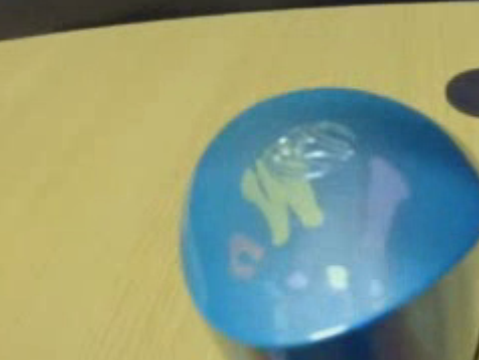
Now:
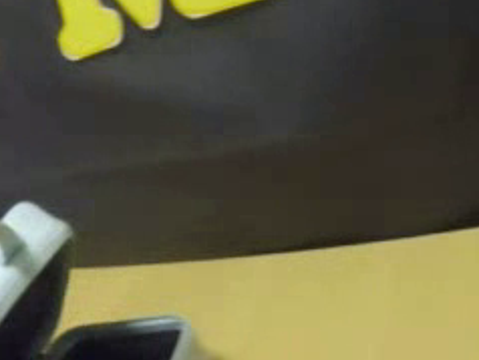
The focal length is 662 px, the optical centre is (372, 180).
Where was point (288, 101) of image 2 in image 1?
out of view
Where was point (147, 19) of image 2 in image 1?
out of view
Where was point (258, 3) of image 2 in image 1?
out of view
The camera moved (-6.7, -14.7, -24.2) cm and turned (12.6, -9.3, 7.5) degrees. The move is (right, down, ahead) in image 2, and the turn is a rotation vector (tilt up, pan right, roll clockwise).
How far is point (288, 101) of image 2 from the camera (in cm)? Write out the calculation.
Match in image 1: out of view, so can't triangulate
Estimated depth ≈ 79.4 cm
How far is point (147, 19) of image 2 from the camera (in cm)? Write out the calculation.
Match in image 1: out of view, so can't triangulate
Estimated depth ≈ 77.4 cm
